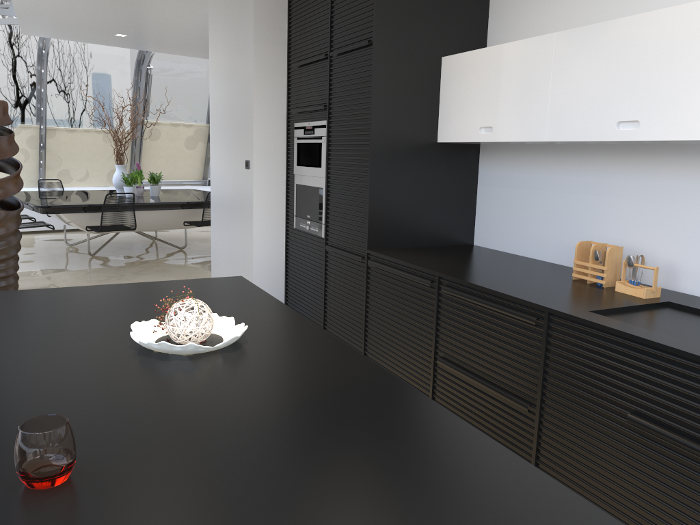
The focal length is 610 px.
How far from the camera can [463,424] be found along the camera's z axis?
132cm

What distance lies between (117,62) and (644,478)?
10.4 metres

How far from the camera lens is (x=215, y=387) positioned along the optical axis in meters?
1.49

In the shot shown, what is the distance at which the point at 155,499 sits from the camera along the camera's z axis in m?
1.00

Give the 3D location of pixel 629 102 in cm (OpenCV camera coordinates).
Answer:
(118, -68, 256)

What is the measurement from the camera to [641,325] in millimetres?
2247

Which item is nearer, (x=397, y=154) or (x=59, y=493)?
(x=59, y=493)

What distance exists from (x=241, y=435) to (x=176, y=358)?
1.70 ft

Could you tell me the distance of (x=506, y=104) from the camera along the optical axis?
3237 mm

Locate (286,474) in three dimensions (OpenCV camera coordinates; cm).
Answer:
(-12, 38, 110)

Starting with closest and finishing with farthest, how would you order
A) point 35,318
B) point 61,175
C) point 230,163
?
1. point 35,318
2. point 230,163
3. point 61,175

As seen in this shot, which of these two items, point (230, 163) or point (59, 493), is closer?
point (59, 493)

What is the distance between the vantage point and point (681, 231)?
9.01 ft

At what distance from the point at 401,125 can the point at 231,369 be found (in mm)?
2437

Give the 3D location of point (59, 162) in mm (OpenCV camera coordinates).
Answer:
(-4935, -1703, 10309)

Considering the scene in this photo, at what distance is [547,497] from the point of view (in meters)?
1.04

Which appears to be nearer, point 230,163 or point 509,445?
point 509,445

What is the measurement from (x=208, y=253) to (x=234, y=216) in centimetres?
328

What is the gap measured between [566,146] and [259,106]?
7.91 ft

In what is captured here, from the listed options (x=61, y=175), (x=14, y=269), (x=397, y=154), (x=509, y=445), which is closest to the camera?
(x=509, y=445)

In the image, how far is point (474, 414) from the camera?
2.87 metres

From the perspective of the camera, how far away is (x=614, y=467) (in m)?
2.16

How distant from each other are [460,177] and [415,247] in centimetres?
56
